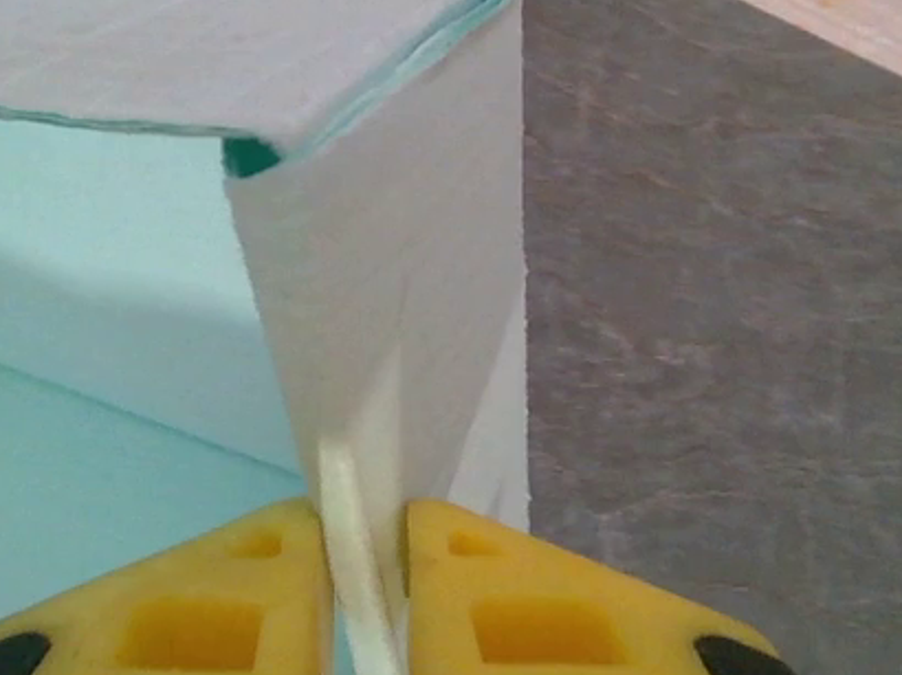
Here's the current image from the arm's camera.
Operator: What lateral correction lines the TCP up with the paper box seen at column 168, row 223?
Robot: 1.4 in left
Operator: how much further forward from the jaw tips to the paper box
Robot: about 2.7 in
